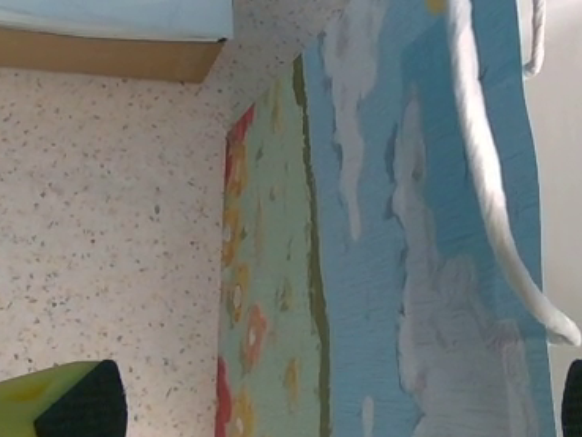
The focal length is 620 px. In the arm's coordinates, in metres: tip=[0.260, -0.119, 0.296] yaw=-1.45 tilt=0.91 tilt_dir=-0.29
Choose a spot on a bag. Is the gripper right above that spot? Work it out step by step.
Bag: pixel (384, 267)
Where the gripper would land: (113, 384)
Gap right in the picture ~ 0.057 m
Gap up in the picture ~ 0.037 m
Picture right, in the arm's axes = (cos(yaw), sin(yaw)) = (cos(-1.45), sin(-1.45)) = (0.121, -0.993)
Picture up, in the arm's axes = (-sin(yaw), cos(yaw)) = (0.993, 0.121)
Move = gap right * picture right + gap up * picture up = 0.057 * (0.121, -0.993) + 0.037 * (0.993, 0.121) = (0.044, -0.052) m
New position = tip + move = (0.260, -0.119) + (0.044, -0.052) = (0.304, -0.171) m
Length of the move = sqrt(0.044**2 + (-0.052)**2) = 0.068 m
Lined up (within 0.02 m)? 0.068 >= 0.02, so no
